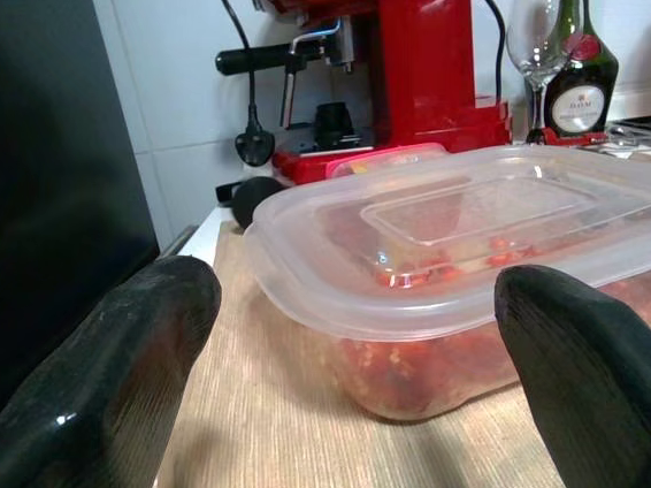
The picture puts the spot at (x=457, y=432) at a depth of 15.9 cm.
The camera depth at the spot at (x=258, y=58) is 53.9 cm.
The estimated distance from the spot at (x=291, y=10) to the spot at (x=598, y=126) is 38.6 cm.
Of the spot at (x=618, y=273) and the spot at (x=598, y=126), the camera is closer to the spot at (x=618, y=273).
